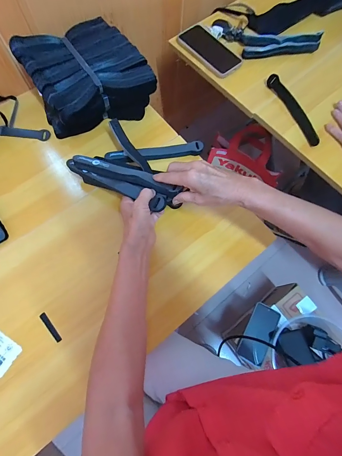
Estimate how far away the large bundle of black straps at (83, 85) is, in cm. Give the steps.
Edges: (9, 40), (156, 88)
Physical size across the line of sight ≈ 31.2 cm
Size in pixels = √((156 - 9)² + (88 - 40)²) = 155 px
Focal length ≈ 240 px
Distance = focal length × physical size / size in pixels = 240 × 31.2 / 155 = 48.3 cm
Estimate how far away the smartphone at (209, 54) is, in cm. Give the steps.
Edges: (185, 30), (233, 71)
Physical size across the line of sight ≈ 15.4 cm
Size in pixels = √((233 - 185)² + (71 - 30)²) = 63 px
Distance = focal length × physical size / size in pixels = 240 × 15.4 / 63 = 58.7 cm
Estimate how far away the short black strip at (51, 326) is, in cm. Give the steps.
Edges: (41, 313), (60, 341)
Physical size across the line of sight ≈ 5.6 cm
Size in pixels = √((60 - 41)² + (341 - 313)²) = 34 px
Distance = focal length × physical size / size in pixels = 240 × 5.6 / 34 = 39.5 cm
